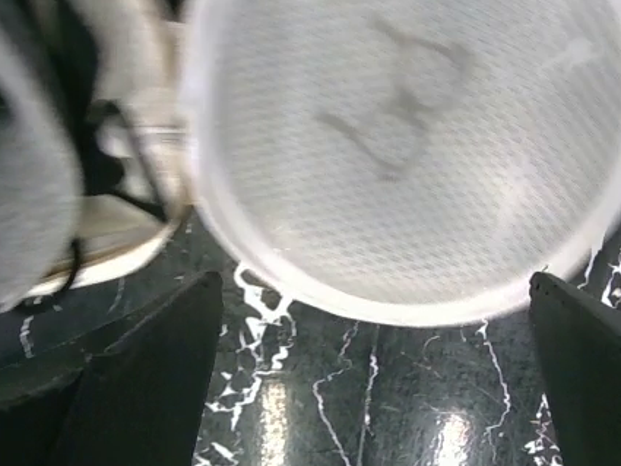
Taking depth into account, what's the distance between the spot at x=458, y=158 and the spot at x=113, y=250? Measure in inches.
5.3 inches
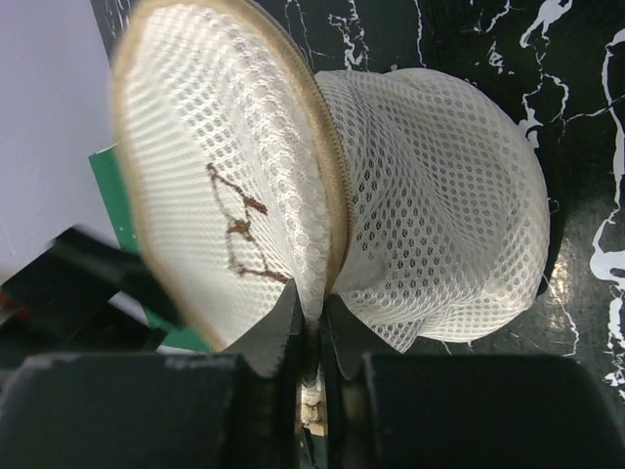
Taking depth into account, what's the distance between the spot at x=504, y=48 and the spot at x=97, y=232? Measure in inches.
26.5 inches
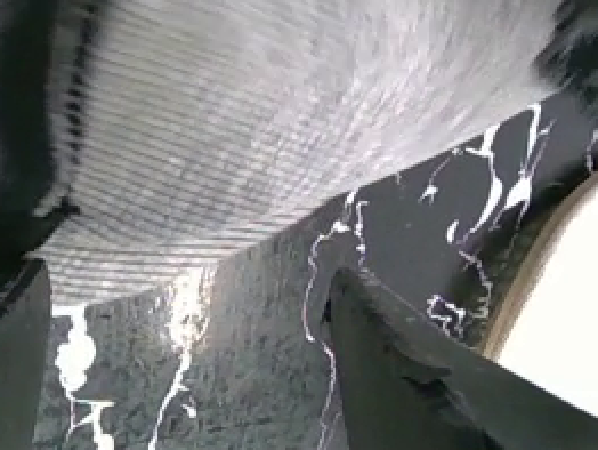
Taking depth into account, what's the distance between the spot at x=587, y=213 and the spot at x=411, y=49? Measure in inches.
4.9 inches
